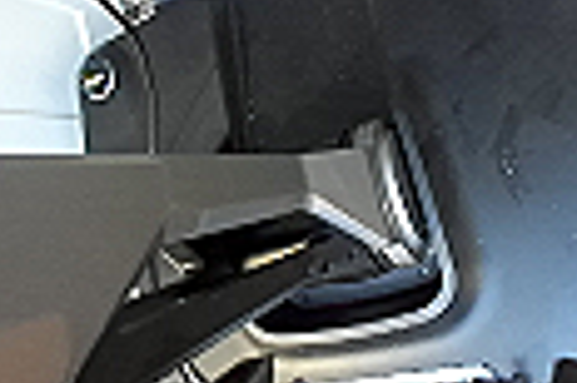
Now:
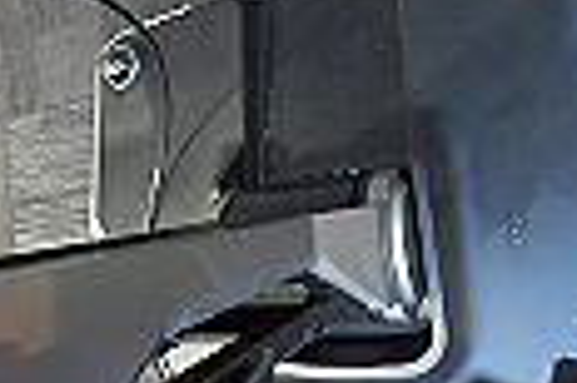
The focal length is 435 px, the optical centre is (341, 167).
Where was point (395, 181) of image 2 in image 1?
[380, 130]
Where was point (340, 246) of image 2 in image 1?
[332, 183]
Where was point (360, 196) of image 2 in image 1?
[347, 142]
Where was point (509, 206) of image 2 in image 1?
[496, 139]
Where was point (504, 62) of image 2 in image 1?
[468, 2]
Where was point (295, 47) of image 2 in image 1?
[266, 30]
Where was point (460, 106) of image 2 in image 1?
[432, 53]
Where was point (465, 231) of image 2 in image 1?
[456, 171]
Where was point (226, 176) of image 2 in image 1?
hidden
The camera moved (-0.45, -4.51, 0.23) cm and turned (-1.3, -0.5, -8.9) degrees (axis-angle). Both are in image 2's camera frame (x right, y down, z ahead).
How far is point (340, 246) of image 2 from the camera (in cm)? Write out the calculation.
Match in image 1: (332, 183)
Lens distortion: small
With the camera's turn undone = (332, 183) rotated by (1.3, 0.5, 8.9) degrees = (334, 172)
Shift in y = 172 − 246 = -74 px
Pixels from centre = 172 − 167 = 5 px
Depth = (focal length × move down − pixels from centre × move ahead) / shift = (435 × (-4.51) − 5 × 0.23) / (-74) = (-1961.85 − 1.15) / (-74) = -1963 / (-74) = 26.5 cm
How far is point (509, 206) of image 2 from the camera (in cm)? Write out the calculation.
Match in image 1: (496, 139)
Lens distortion: small
With the camera's turn undone = (496, 139) rotated by (1.3, 0.5, 8.9) degrees = (504, 154)
Shift in y = 154 − 206 = -52 px
Pixels from centre = 154 − 167 = -13 px
Depth = (focal length × move down − pixels from centre × move ahead) / shift = (435 × (-4.51) − (-13) × 0.23) / (-52) = (-1961.85 − (-2.99)) / (-52) = -1958.86 / (-52) = 37.7 cm
